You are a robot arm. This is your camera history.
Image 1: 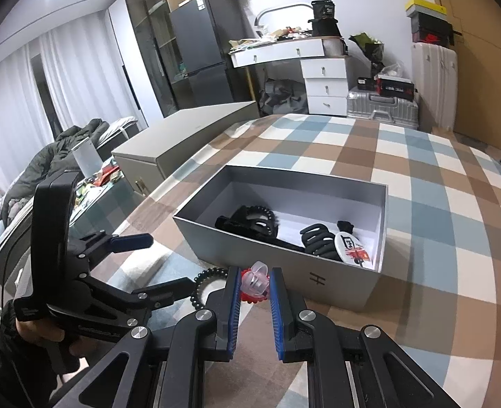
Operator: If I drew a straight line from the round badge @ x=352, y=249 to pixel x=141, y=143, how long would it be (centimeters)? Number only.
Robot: 62.3
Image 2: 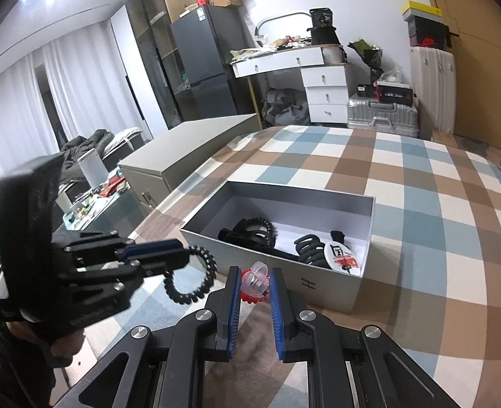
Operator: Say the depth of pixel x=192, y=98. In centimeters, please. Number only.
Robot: 219.6
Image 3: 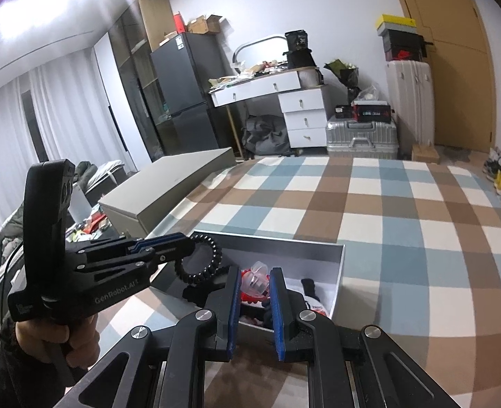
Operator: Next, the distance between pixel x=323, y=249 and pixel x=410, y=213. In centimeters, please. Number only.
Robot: 20.2
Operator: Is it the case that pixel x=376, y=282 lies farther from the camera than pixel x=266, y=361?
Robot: yes
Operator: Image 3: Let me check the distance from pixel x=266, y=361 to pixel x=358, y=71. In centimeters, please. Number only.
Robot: 199.9
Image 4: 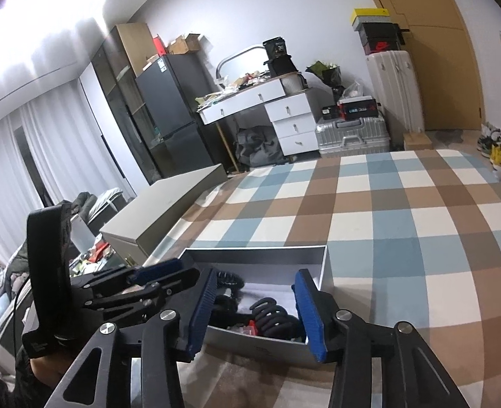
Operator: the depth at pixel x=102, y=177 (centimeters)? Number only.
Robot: 271.5
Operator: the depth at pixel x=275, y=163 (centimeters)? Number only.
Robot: 187.9
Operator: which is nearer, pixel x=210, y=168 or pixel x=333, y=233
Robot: pixel x=333, y=233
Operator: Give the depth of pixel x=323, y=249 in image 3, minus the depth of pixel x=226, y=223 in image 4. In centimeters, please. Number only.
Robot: -23.4
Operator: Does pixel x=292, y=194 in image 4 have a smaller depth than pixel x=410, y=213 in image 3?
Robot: no
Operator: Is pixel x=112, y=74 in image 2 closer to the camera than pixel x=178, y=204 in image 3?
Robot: no
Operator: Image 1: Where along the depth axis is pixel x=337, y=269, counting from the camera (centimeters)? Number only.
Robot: 12.4
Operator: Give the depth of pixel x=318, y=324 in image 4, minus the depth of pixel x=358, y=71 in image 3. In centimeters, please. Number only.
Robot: -132.9
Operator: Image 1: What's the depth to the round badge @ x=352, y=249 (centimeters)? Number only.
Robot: 15.0
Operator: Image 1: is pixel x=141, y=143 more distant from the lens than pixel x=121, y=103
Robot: no
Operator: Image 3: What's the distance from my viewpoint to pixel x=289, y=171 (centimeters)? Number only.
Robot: 50.7
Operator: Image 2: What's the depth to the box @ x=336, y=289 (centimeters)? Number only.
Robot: 14.4
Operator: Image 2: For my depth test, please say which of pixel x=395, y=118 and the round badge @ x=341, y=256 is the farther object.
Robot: pixel x=395, y=118
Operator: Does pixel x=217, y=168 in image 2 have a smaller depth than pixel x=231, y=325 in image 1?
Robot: no
